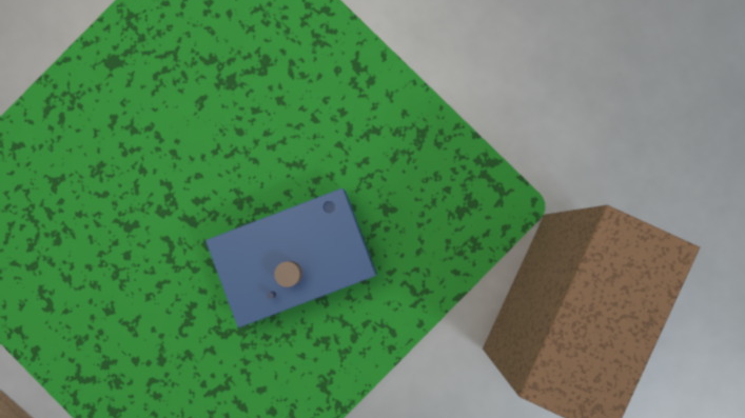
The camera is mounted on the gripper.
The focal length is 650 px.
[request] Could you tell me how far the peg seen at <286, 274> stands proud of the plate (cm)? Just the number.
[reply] 1.8
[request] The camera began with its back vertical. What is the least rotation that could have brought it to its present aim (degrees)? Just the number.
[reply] 87
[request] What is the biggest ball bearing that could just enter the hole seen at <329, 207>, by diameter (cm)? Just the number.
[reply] 1.0
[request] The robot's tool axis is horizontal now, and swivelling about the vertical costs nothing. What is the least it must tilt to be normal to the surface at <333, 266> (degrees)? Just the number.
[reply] 90
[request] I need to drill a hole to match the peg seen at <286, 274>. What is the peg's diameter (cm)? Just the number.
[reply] 2.0
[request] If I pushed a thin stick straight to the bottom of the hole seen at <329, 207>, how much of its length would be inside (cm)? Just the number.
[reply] 0.6
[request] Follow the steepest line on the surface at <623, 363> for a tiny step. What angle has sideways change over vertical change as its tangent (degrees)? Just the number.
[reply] 90
